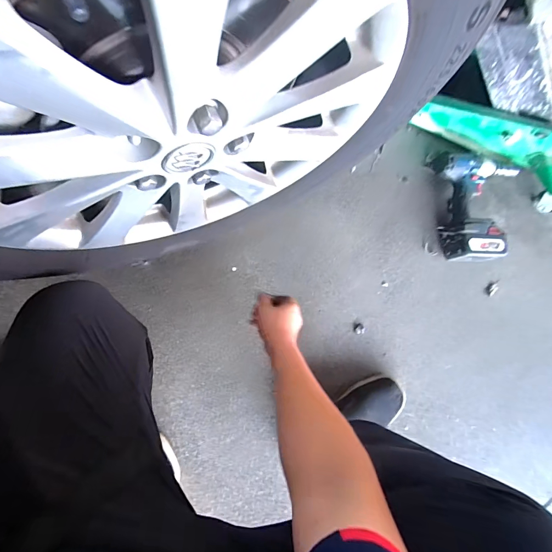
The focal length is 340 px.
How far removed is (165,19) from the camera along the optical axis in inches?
7.83

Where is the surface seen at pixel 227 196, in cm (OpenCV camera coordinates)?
(-8.1, -13.5, 56.6)

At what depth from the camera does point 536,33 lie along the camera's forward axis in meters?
0.59

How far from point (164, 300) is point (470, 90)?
2.700 feet

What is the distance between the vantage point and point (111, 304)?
18.61 inches

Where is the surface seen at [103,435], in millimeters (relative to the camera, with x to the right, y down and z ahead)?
(-194, 180, 379)

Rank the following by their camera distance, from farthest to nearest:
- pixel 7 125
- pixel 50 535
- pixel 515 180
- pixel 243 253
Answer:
pixel 515 180 > pixel 243 253 > pixel 50 535 > pixel 7 125

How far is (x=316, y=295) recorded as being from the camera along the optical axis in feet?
2.52

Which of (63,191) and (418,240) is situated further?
(418,240)

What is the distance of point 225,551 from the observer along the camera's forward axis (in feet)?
1.18

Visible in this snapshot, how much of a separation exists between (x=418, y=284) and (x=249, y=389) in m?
0.46

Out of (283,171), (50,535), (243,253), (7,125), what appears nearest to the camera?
(7,125)

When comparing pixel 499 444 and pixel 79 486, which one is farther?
pixel 499 444

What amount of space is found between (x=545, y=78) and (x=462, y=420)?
0.73m

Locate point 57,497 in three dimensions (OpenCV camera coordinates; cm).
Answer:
(-20.9, 21.2, 32.1)

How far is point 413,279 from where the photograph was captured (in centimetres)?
79.8

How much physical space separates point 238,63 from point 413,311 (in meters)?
0.68

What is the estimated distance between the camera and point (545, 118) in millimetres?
715

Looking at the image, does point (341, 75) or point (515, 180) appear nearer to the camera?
point (341, 75)

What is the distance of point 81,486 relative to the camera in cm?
33.4

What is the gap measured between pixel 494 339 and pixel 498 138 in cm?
47.0

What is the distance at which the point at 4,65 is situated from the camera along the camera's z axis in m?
0.18

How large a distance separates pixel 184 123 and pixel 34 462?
0.36 metres
